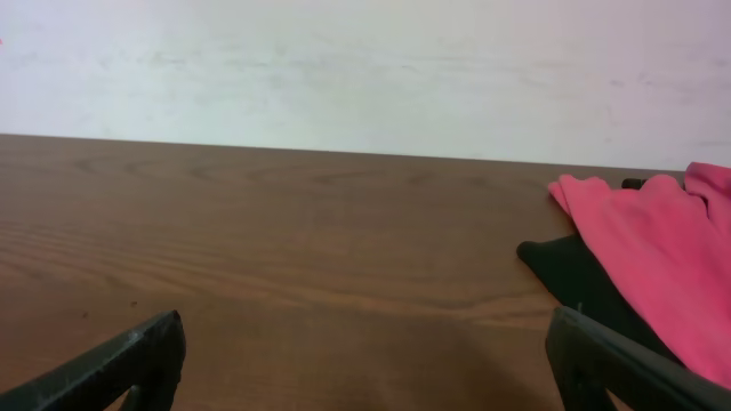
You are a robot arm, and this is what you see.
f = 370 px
After a horizontal flip (left swapped with right), which half of the image would the part of the T-shirt at x=663, y=246 be in, left or right?

Left

Which half, top or bottom, does the black garment at x=577, y=280 occupy after the frame is given a three-quarter turn clockwise?

Top

